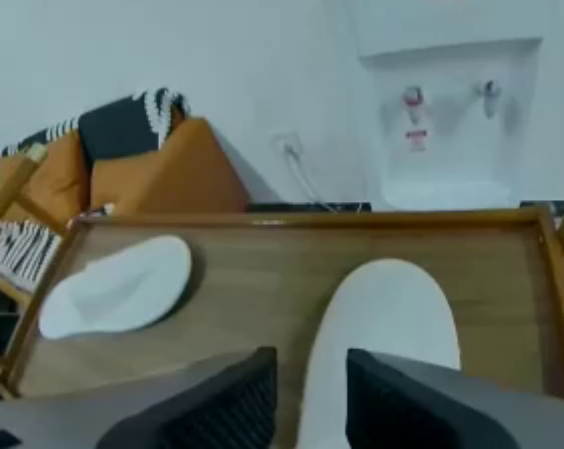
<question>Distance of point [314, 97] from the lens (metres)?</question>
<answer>0.755</answer>
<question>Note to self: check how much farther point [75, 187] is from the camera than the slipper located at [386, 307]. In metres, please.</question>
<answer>0.843</answer>
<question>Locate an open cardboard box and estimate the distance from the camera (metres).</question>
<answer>Open cardboard box not found</answer>
